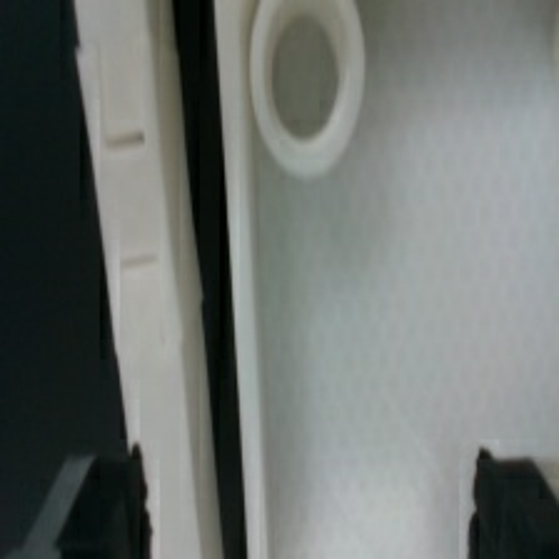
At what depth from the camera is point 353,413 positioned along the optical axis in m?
0.155

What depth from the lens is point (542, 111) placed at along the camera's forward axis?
0.457ft

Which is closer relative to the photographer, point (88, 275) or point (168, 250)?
point (168, 250)

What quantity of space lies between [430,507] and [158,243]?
0.119 m

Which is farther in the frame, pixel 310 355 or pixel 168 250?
pixel 310 355

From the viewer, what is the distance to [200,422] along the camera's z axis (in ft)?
0.470

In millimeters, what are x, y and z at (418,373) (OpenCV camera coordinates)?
(52, 21, 152)

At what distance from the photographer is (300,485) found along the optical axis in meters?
0.159

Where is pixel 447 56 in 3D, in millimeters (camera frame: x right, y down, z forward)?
(57, -43, 138)

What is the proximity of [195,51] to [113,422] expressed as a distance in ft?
0.292

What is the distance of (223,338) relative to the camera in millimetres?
155

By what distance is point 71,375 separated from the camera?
158 mm

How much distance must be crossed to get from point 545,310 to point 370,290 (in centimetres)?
6.5

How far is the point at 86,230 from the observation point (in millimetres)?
150

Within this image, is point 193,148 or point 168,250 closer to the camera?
point 168,250

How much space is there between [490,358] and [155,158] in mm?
127

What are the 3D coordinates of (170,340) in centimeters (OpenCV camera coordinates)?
(-3.6, 1.2, 12.6)

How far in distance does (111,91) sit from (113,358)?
6.5 centimetres

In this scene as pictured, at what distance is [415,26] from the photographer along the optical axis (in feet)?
0.448

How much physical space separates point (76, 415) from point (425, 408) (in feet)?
0.457

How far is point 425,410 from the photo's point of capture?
154mm
